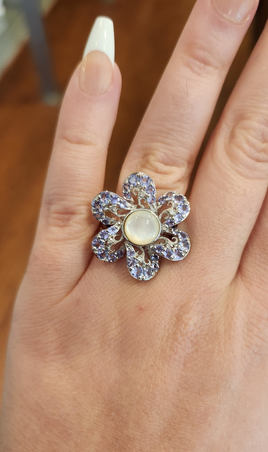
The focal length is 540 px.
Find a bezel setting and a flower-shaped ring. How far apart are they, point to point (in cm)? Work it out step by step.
Bezel setting: pixel (131, 213), depth: about 13.8 cm
Flower-shaped ring: pixel (141, 226), depth: about 13.6 cm
Offset in the image plane: about 0.4 cm
Depth offset = 13.8 - 13.6 = 0.2 cm
Total distance = sqrt(offset in the image plane^2 + depth offset^2) = sqrt(0.4^2 + 0.2^2) = 0.4 cm
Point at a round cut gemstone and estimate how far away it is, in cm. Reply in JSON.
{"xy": [141, 227], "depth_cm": 13.6}
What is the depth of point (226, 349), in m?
0.14
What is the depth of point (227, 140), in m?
0.15
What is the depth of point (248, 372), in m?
0.14
